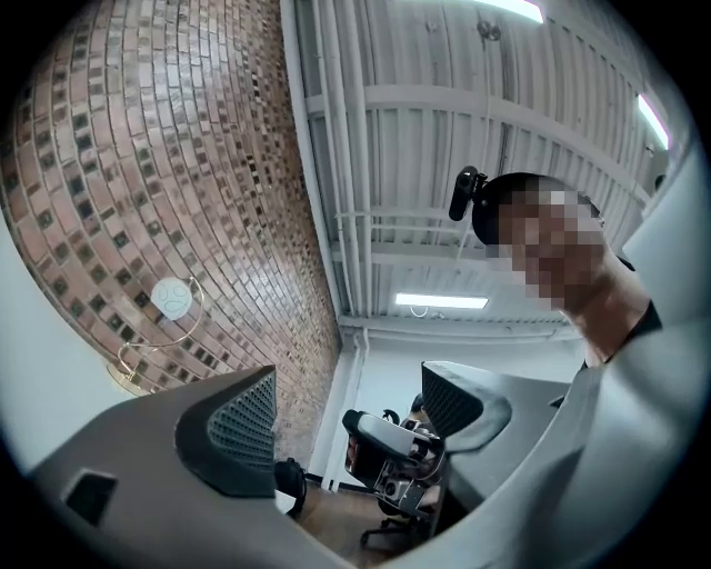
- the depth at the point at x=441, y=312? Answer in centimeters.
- Looks like 281.8cm.
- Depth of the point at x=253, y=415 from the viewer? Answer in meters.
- Around 0.072m.
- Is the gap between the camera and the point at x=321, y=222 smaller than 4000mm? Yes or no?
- Yes.
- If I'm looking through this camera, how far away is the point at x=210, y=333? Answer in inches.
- 24.4in.
